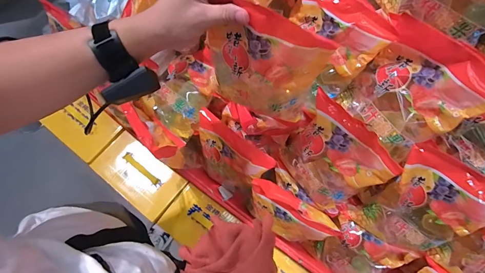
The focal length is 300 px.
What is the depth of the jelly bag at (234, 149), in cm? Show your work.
Opposite edges: (199, 123), (275, 181)
True size ≈ 19.8 cm
Size in the image = √((275 - 199)² + (181 - 123)²) = 96 px
Distance from the camera = focal length · true size / size in the image = 300 · 19.8 / 96 = 61.9 cm
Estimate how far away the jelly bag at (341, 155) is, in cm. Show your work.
Opposite edges: (318, 87), (396, 176)
True size ≈ 20.3 cm
Size in the image = √((396 - 318)² + (176 - 87)²) = 118 px
Distance from the camera = focal length · true size / size in the image = 300 · 20.3 / 118 = 51.6 cm
